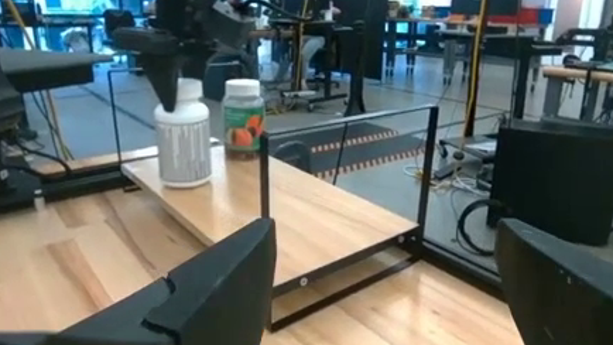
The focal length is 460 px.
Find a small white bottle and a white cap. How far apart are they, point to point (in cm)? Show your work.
Small white bottle: pixel (184, 125), depth: about 55.7 cm
White cap: pixel (243, 88), depth: about 67.4 cm
Difference in the image plane: about 7.7 cm
Depth difference = 67.4 - 55.7 = 11.7 cm
Straight-line distance = sqrt(difference in the image plane^2 + depth difference^2) = sqrt(7.7^2 + 11.7^2) = 14.0 cm
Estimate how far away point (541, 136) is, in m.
2.163
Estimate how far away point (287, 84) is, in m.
4.629
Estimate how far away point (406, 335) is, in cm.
40.2
